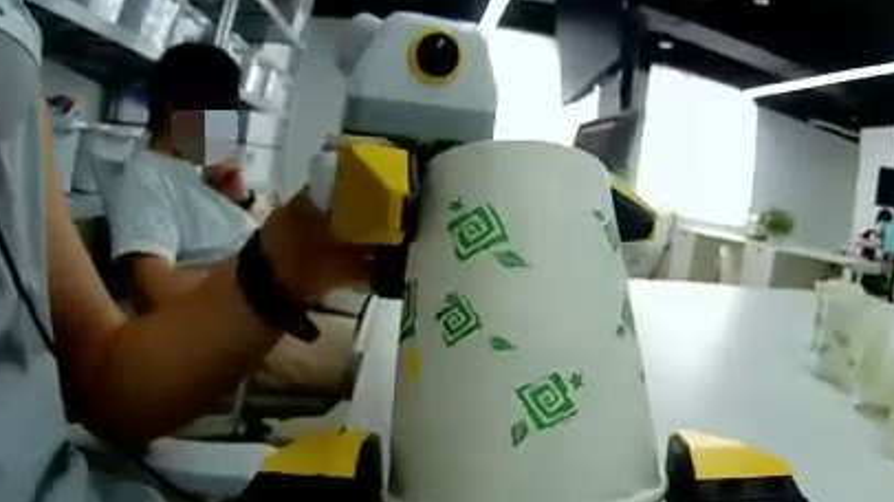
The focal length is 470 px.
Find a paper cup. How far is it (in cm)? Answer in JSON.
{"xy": [520, 428], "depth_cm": 8.7}
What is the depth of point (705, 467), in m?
0.08
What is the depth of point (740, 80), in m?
5.14
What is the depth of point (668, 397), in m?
0.34
